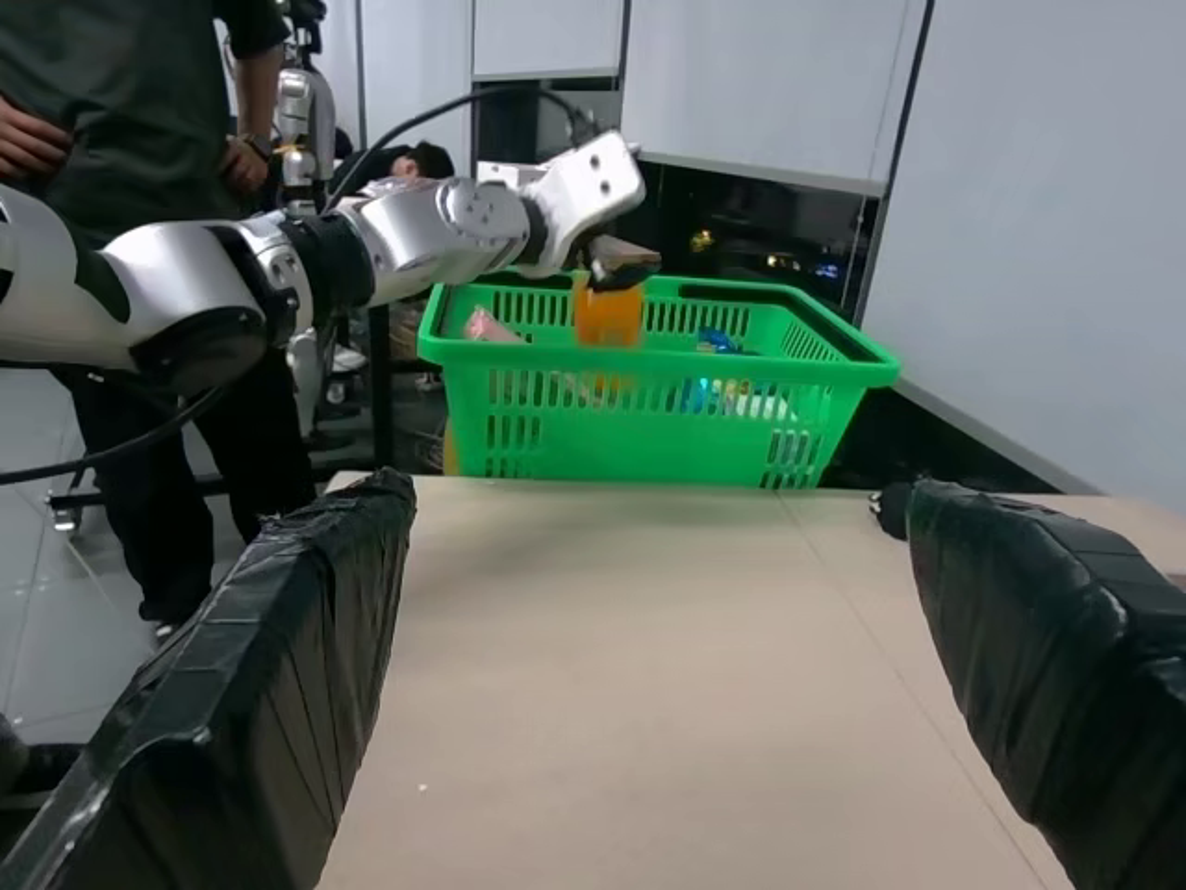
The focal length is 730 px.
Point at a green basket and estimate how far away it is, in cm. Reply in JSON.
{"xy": [549, 406], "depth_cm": 60.1}
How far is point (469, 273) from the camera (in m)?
0.455
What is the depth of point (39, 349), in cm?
29.5
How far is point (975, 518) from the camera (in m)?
0.084
